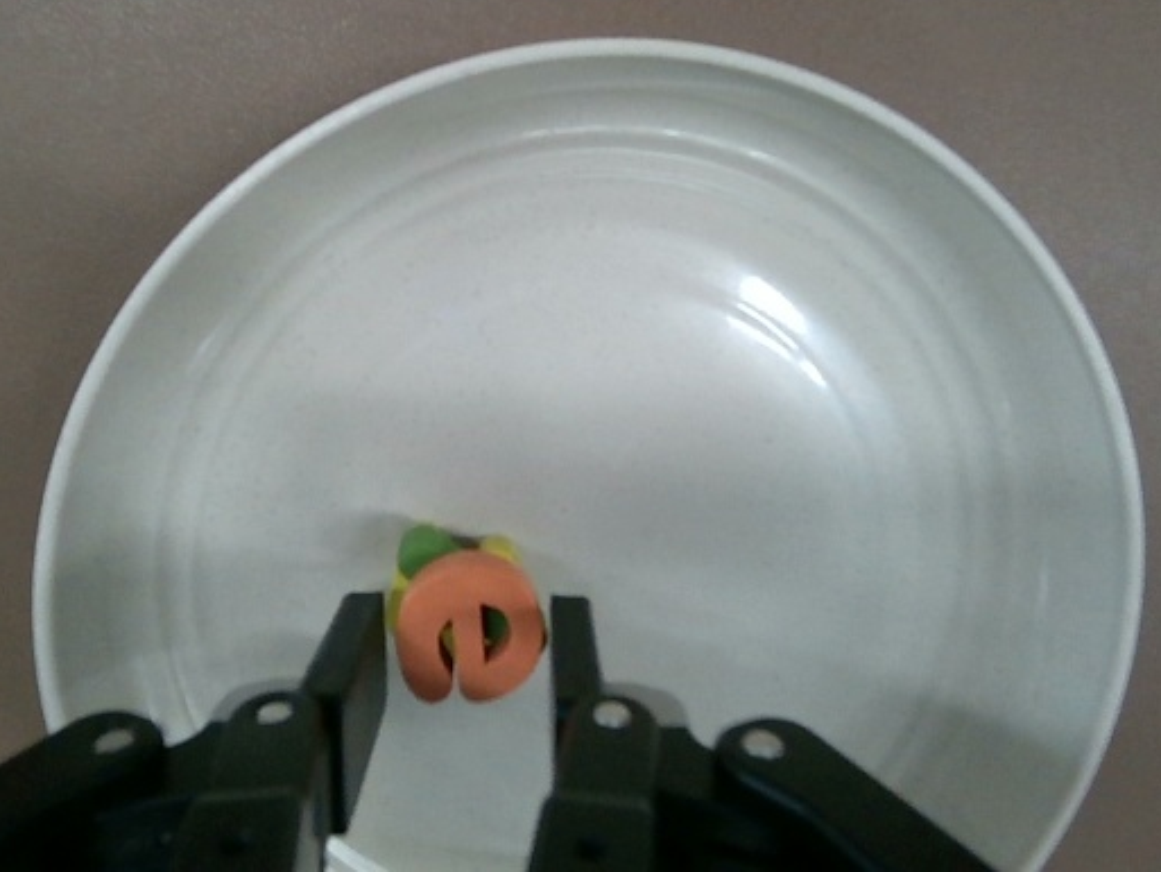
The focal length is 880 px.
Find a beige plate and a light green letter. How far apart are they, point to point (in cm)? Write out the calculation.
Beige plate: at (704, 238), depth ≈ 16.9 cm
Light green letter: at (435, 549), depth ≈ 16.2 cm
Gap in the image plane ≈ 7.8 cm
Depth gap = 16.9 − 16.2 = 0.7 cm
Straight-line distance = √(gap in the image plane² + depth gap²) = √(7.8² + 0.7²) = 7.8 cm
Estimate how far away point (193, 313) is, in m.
0.149
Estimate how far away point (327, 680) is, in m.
0.126
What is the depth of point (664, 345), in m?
0.173
